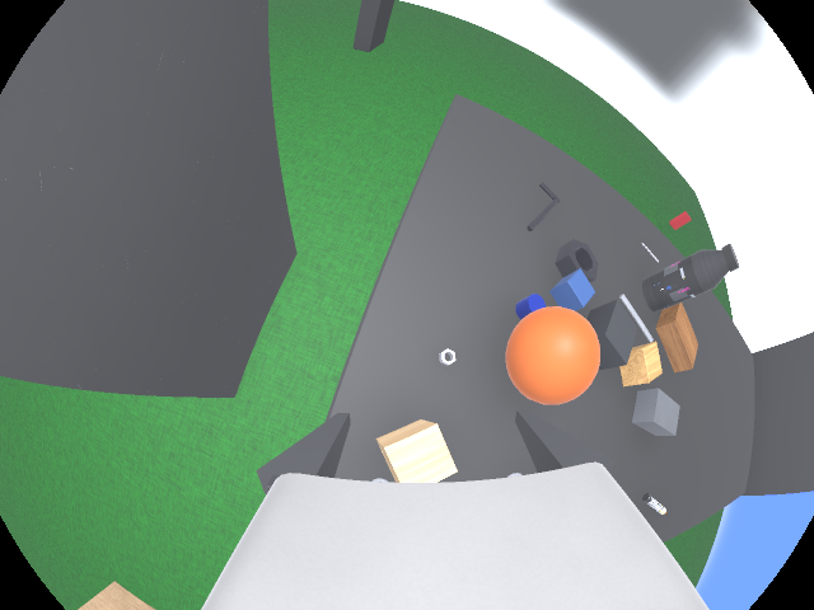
- end effector to the block at (417, 454) axial: 1.4 centimetres.
- horizontal and vertical end effector correction for the nut at (584, 258): Right: 15.9 centimetres and up: 7.4 centimetres.
- sideways move to the block at (613, 333): Right: 15.8 centimetres.
- sideways alignment to the nut at (450, 353): Right: 1.5 centimetres.
